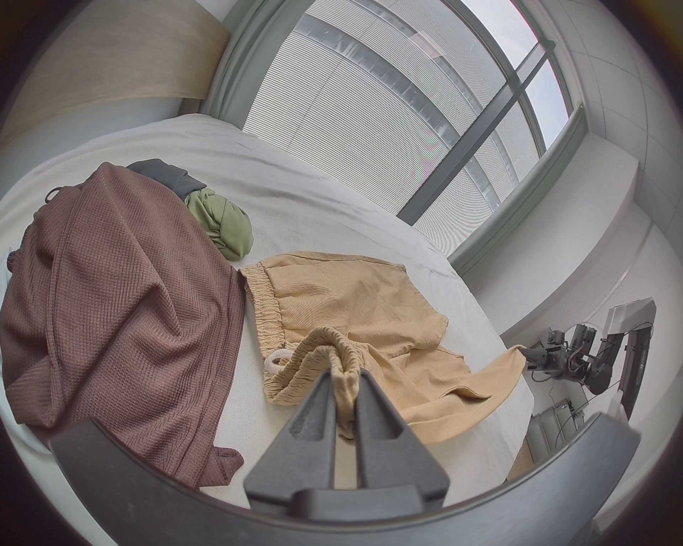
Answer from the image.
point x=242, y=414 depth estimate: 130mm
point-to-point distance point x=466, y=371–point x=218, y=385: 498mm
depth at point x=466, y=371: 364mm
